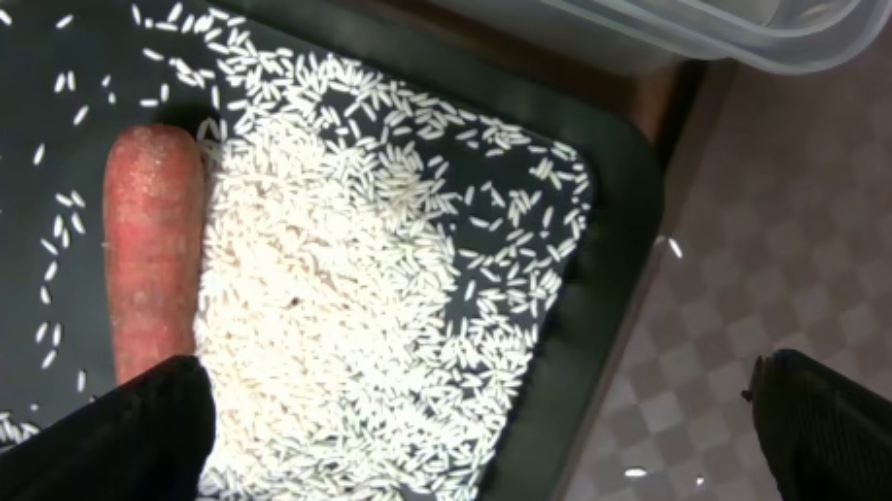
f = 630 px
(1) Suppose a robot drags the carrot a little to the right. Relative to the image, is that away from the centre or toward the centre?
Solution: toward the centre
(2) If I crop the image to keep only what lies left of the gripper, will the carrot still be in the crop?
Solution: yes
